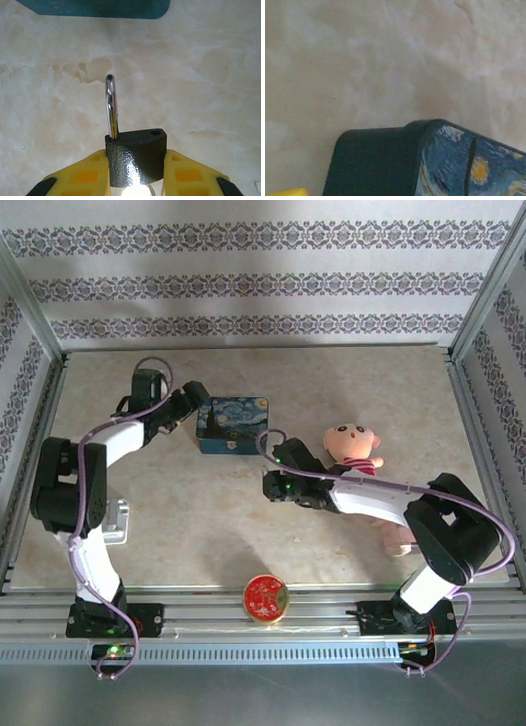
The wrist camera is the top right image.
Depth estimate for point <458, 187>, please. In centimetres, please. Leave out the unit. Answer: 12.7
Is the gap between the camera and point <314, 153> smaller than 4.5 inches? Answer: No
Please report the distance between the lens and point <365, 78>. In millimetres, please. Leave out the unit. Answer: 194
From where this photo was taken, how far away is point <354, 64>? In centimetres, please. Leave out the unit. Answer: 19.0
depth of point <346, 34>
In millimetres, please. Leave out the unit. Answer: 189
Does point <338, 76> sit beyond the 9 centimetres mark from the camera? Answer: Yes
